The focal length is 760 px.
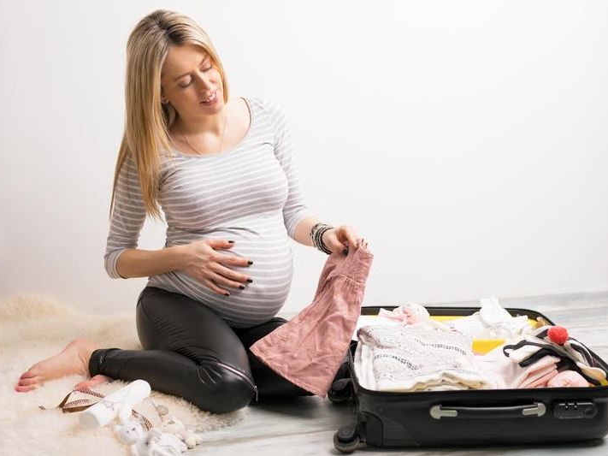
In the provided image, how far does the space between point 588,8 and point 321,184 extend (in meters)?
1.29

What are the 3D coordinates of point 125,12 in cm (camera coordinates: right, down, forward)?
(-66, -79, 282)

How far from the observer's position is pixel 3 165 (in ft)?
9.47

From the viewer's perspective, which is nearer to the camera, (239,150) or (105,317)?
(239,150)

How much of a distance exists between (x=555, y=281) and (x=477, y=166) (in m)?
0.60

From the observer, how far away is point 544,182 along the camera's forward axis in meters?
3.16

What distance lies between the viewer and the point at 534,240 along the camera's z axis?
10.5ft

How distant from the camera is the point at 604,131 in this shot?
10.4ft

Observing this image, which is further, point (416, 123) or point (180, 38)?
point (416, 123)

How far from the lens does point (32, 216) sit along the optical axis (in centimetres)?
293

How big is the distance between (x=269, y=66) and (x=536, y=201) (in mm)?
1234

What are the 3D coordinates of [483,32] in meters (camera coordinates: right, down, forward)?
(0.71, -0.78, 3.03)

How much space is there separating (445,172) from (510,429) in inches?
63.4

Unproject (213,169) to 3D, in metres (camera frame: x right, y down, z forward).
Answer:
(-0.24, -0.16, 2.04)

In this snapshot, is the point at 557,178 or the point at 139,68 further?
the point at 557,178

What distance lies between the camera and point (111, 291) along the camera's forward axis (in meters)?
3.02

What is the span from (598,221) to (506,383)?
170 centimetres

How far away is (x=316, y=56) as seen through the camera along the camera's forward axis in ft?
9.68

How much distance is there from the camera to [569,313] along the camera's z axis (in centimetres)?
287

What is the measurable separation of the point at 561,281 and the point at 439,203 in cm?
63

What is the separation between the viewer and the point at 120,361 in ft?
6.51
